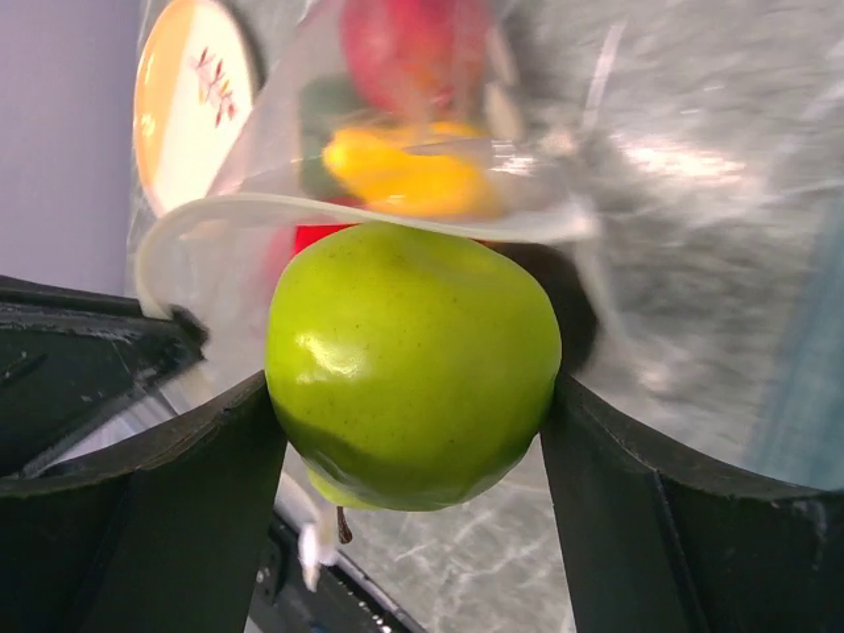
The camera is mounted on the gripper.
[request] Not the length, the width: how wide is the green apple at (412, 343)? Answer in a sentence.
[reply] A grasp on the green apple at (412, 343) requires a jaw opening of about 6.5 cm.
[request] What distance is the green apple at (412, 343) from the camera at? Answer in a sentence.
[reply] The green apple at (412, 343) lies at roughly 10.0 cm from the camera.
